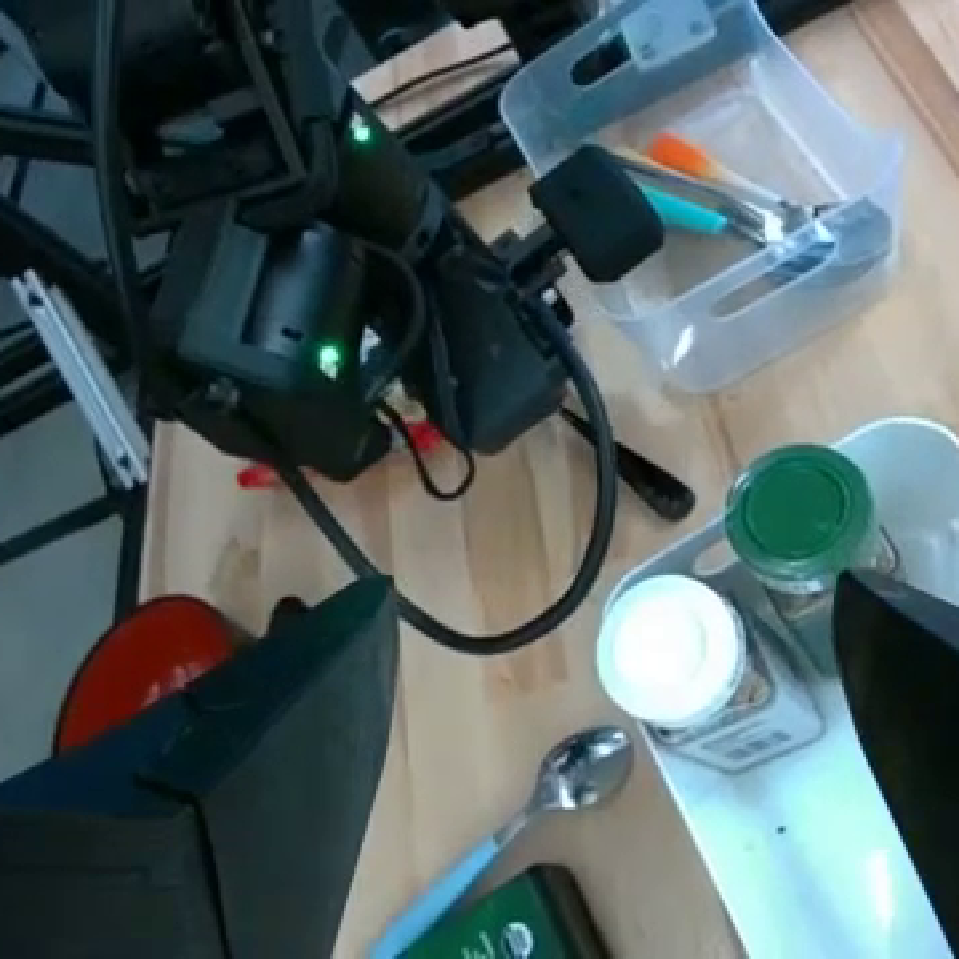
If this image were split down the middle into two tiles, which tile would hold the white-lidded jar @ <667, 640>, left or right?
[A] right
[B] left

[A] right

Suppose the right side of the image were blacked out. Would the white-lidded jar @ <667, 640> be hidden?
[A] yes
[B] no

[A] yes

